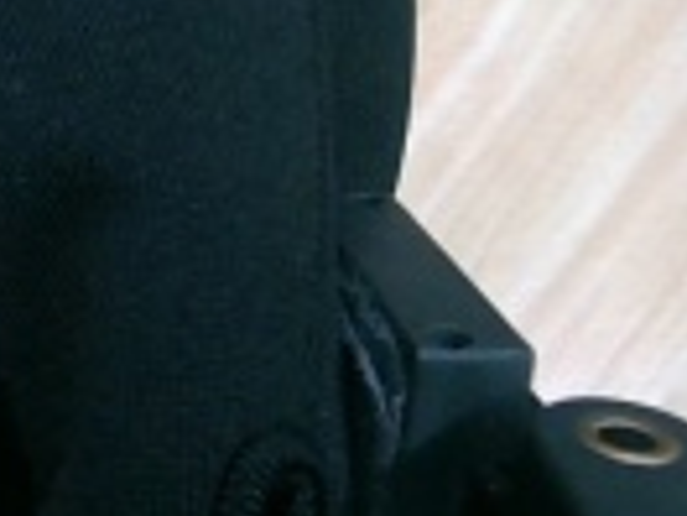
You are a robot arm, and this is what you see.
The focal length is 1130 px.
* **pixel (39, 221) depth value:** 8 centimeters
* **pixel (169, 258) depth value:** 8 centimeters
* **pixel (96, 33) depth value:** 9 centimeters
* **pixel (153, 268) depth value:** 8 centimeters
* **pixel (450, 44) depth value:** 32 centimeters
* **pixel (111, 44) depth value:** 9 centimeters
